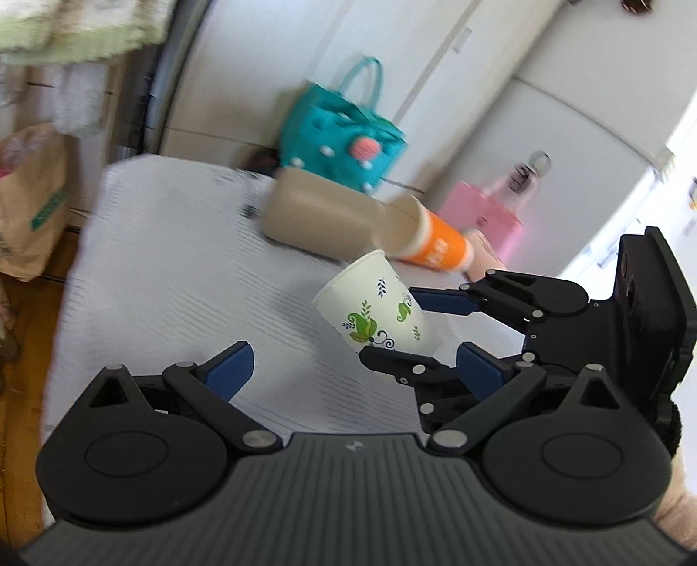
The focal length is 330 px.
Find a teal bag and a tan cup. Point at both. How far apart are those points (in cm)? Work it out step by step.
Teal bag: at (335, 138), depth ≈ 74.5 cm
Tan cup: at (310, 213), depth ≈ 29.4 cm
Difference across the image ≈ 26.6 cm
Depth difference = 74.5 − 29.4 = 45.1 cm
Distance = √(difference across the image² + depth difference²) = √(26.6² + 45.1²) = 52.4 cm
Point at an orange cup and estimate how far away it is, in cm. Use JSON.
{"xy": [412, 234], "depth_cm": 38.0}
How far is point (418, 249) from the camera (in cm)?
38.5
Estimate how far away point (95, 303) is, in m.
0.172
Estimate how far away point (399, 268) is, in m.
0.417
